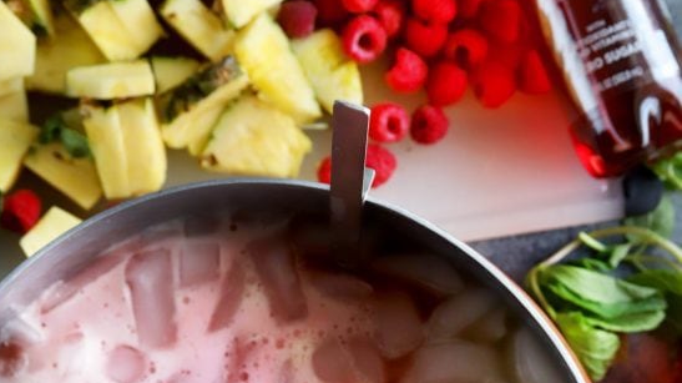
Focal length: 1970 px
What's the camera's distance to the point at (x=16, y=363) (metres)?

approx. 0.787 m

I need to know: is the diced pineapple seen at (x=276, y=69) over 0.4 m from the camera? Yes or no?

yes

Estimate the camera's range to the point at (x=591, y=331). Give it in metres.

approx. 0.814 m

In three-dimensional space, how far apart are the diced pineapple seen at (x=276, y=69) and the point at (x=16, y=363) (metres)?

approx. 0.165 m

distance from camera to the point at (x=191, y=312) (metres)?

approx. 0.791 m

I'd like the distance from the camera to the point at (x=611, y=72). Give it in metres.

approx. 0.813 m

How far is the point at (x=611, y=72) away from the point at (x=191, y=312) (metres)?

approx. 0.200 m

